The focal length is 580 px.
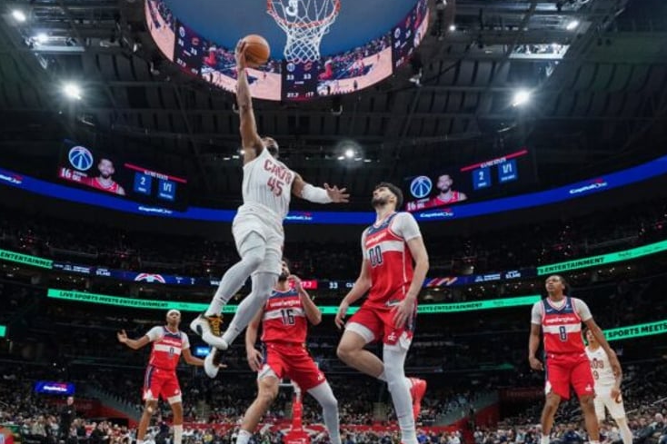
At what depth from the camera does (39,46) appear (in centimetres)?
1976

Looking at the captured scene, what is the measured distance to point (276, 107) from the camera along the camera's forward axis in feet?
70.2

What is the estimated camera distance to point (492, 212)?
36.8m

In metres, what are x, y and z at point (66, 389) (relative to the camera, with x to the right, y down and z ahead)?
(-13.79, 8.65, 29.85)

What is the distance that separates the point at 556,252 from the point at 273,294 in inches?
1142

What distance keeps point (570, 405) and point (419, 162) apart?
15.2 m

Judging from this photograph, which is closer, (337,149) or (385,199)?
(385,199)

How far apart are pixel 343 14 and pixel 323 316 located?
22.6 m

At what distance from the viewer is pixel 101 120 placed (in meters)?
28.5

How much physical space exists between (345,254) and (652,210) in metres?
17.9

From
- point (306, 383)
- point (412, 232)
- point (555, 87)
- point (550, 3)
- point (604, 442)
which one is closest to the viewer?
point (412, 232)

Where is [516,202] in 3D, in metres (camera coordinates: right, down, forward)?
(10.88, -1.13, 34.94)

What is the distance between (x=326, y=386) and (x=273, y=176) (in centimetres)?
237

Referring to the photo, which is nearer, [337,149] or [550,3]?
[550,3]

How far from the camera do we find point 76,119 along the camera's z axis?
2741cm

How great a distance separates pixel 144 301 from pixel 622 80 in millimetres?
26562

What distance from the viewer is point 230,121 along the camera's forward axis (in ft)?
88.8

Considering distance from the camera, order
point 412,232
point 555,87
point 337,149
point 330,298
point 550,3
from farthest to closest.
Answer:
point 330,298 > point 337,149 > point 555,87 > point 550,3 > point 412,232

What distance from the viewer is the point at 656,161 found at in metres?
30.2

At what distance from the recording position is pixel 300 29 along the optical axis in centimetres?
1670

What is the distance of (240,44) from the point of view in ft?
17.3

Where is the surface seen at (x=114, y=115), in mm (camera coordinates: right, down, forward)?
(-10331, -5019, 27608)

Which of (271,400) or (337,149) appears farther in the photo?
(337,149)
